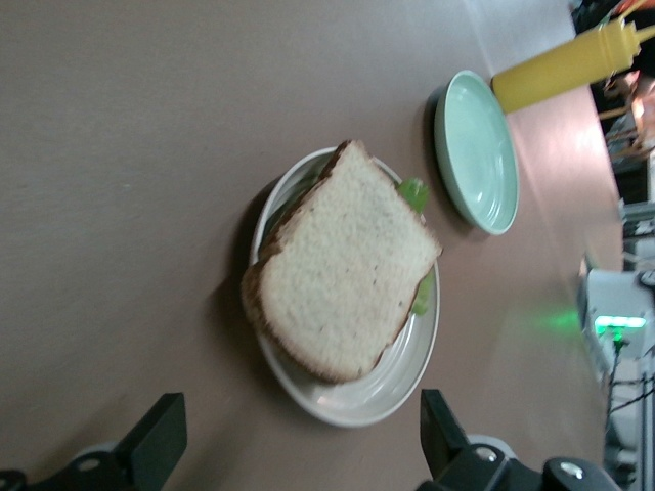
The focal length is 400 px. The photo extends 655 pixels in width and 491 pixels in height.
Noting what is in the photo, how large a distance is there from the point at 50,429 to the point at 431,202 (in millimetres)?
374

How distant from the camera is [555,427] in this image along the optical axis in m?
0.613

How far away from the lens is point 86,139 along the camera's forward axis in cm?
19.8

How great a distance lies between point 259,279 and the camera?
0.688 ft

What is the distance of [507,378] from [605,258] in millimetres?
779

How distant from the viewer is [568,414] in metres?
0.665

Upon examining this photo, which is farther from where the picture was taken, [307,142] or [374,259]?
[307,142]

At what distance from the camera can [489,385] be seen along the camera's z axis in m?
0.474

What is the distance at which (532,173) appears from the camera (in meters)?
0.707

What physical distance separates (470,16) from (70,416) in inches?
26.96

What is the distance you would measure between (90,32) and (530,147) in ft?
2.356

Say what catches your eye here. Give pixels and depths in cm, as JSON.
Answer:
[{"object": "sandwich", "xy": [343, 261], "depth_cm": 24.8}]

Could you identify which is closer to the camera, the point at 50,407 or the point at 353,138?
the point at 50,407

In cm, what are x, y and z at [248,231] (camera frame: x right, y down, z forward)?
(-5.4, -1.2, 25.9)

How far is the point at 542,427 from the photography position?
579 millimetres

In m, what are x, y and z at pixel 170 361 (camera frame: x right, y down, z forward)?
(-0.086, 0.060, 0.213)

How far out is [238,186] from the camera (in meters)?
0.259

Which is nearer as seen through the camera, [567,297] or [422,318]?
[422,318]
